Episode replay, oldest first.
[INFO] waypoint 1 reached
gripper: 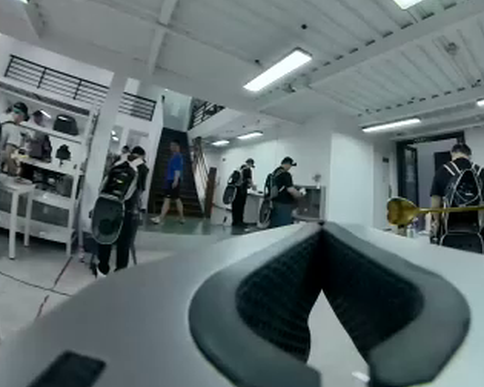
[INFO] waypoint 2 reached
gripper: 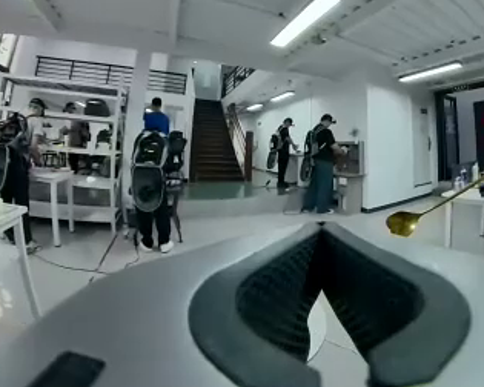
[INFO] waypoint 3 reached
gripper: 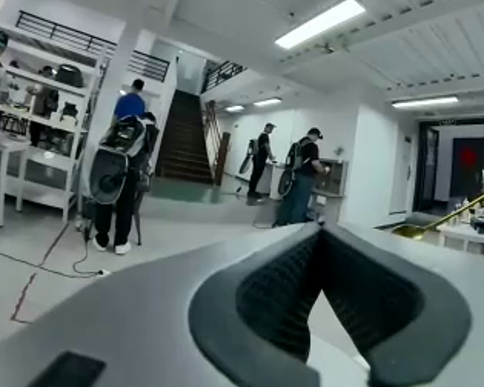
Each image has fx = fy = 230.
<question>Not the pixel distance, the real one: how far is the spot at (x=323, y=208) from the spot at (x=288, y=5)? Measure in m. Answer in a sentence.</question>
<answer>distance from the spot at (x=323, y=208) to the spot at (x=288, y=5) is roughly 3.23 metres</answer>
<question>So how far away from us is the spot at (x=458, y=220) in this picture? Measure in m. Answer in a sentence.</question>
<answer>The range from the camera to the spot at (x=458, y=220) is 1.65 metres.</answer>
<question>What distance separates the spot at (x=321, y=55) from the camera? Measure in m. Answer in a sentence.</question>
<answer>The range from the camera to the spot at (x=321, y=55) is 2.67 metres.</answer>
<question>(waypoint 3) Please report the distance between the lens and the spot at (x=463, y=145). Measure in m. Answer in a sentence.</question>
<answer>The picture puts the spot at (x=463, y=145) at a depth of 4.61 metres.</answer>
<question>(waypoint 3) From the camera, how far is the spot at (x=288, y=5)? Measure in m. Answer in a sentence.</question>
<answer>The depth at the spot at (x=288, y=5) is 2.00 metres.</answer>
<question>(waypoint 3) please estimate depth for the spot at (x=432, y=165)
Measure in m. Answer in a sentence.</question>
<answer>The range from the camera to the spot at (x=432, y=165) is 4.78 metres.</answer>
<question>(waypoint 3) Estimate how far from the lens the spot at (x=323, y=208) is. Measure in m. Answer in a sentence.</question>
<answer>The spot at (x=323, y=208) has a depth from the camera of 3.96 metres.</answer>
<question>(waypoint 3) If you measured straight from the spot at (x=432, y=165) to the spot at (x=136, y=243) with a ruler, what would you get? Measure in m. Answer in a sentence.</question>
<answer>Between the spot at (x=432, y=165) and the spot at (x=136, y=243), the distance is 6.46 metres.</answer>
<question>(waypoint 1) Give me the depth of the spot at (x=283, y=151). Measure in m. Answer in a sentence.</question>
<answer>The picture puts the spot at (x=283, y=151) at a depth of 5.38 metres.</answer>
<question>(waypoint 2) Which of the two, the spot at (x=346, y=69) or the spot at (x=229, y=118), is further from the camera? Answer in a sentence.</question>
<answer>Between the spot at (x=346, y=69) and the spot at (x=229, y=118), the greater distance from the camera belongs to the spot at (x=229, y=118).</answer>
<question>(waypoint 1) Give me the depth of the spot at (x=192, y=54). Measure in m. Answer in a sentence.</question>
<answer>The estimated depth of the spot at (x=192, y=54) from the camera is 3.03 metres.</answer>
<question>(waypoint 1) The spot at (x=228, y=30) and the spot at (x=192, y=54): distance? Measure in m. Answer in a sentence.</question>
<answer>The vector from the spot at (x=228, y=30) to the spot at (x=192, y=54) has a length of 0.92 metres.</answer>
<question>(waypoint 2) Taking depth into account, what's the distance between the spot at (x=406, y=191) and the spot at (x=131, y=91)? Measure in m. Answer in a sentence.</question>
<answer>The distance from the spot at (x=406, y=191) to the spot at (x=131, y=91) is 5.45 metres.</answer>
